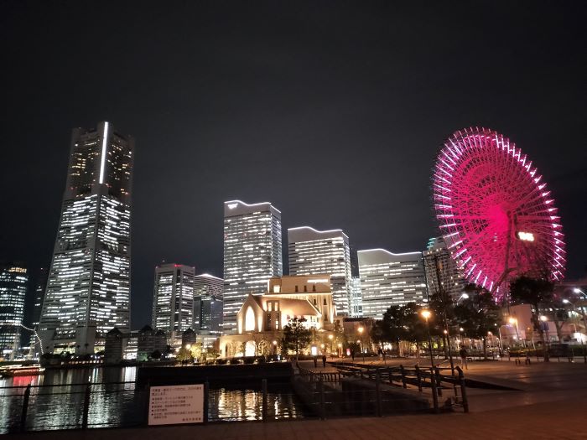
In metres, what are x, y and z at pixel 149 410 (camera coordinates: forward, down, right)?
(11.87, 5.66, -4.27)

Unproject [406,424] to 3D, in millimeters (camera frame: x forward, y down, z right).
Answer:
(11805, 6049, 3334)

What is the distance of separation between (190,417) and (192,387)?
2.88ft

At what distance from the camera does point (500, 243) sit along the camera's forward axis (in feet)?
205

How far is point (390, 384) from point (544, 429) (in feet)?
46.4

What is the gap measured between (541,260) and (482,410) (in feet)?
193

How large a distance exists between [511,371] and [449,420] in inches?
891

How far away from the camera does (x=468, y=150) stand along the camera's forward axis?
59406 millimetres

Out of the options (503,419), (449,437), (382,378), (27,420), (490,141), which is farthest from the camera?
(490,141)

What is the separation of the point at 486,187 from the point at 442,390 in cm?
4787

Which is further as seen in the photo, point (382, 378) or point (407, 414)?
point (382, 378)

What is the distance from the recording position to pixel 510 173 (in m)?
59.7

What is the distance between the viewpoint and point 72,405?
40.0m

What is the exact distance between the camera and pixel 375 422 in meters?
12.1

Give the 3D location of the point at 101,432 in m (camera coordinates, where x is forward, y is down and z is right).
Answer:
(11.67, 6.20, -5.63)

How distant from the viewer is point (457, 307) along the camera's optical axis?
69.6 metres

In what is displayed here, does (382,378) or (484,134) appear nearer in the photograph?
(382,378)

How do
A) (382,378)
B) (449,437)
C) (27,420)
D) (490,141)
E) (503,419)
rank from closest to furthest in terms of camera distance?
(449,437) < (503,419) < (382,378) < (27,420) < (490,141)

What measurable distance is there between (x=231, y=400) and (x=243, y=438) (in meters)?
34.4

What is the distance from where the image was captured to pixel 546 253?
6250 cm

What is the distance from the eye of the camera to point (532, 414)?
42.4ft

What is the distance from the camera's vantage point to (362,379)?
87.2 ft
